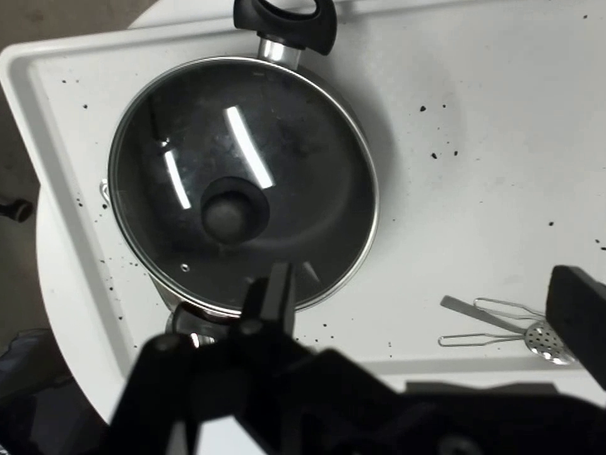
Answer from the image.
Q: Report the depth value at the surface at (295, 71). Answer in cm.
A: 37 centimeters
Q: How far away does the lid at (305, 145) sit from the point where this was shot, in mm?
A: 484 millimeters
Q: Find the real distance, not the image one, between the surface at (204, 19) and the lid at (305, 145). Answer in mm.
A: 154 millimeters
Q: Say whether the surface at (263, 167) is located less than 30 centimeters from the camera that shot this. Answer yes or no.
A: No
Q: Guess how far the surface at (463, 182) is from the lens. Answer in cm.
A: 49 centimeters
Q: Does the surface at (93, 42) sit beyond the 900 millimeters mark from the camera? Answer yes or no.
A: No
